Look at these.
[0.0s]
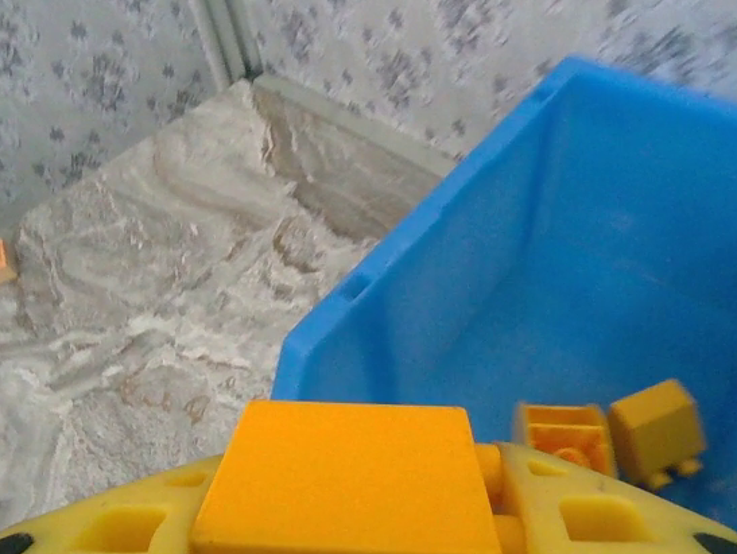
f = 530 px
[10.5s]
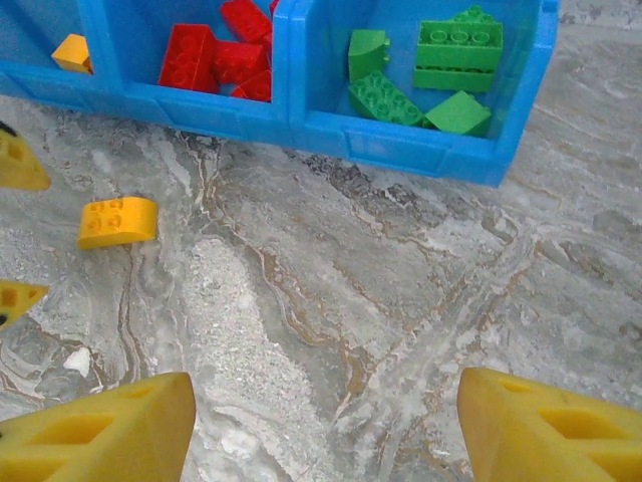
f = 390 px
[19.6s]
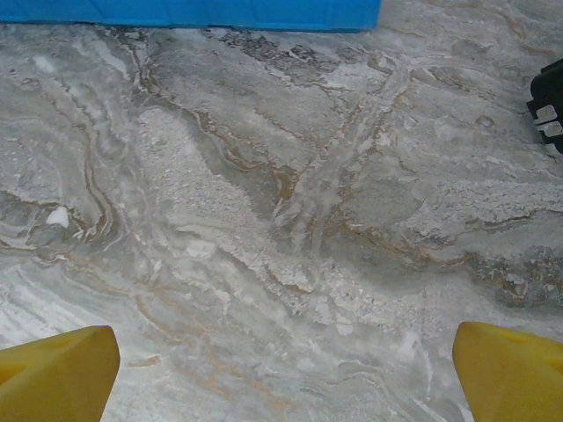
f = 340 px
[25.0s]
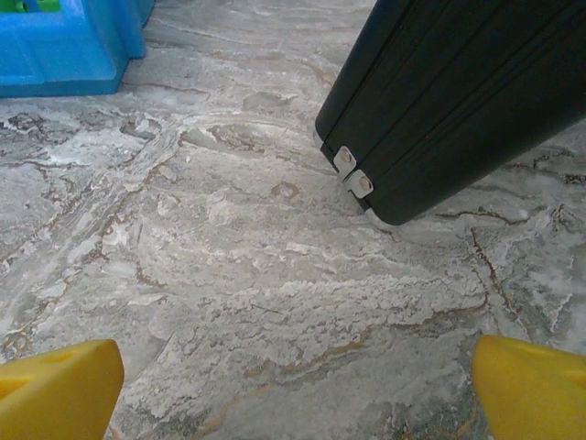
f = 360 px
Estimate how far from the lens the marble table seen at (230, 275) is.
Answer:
163 millimetres
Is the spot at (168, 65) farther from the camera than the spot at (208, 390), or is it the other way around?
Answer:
the spot at (168, 65)
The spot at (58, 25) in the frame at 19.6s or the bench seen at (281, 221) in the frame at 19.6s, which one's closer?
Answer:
the bench seen at (281, 221) in the frame at 19.6s
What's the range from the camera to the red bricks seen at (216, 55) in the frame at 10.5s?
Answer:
343 millimetres
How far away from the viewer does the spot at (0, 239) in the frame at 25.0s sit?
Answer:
174 millimetres
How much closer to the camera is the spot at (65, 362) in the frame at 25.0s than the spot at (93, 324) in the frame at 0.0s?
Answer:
248 millimetres
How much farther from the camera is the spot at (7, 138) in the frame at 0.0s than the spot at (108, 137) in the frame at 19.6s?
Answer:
92 millimetres
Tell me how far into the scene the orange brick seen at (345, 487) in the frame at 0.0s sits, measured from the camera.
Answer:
71 millimetres
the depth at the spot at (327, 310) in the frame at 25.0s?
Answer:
154 millimetres
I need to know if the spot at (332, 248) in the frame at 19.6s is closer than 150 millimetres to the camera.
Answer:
no
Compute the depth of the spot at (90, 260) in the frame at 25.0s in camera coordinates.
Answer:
167 millimetres
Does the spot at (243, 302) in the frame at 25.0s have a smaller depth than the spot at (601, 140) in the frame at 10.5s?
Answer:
yes
